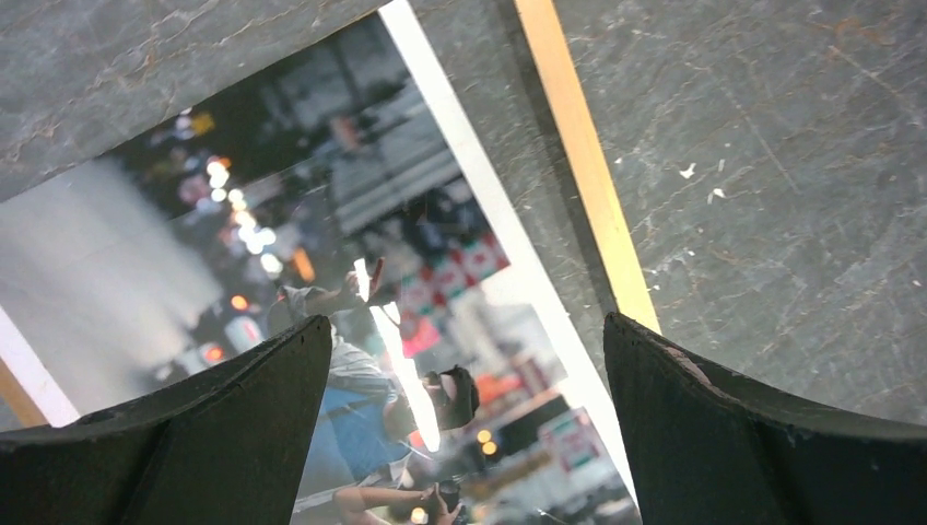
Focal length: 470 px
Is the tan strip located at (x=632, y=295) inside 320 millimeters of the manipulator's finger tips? Yes.
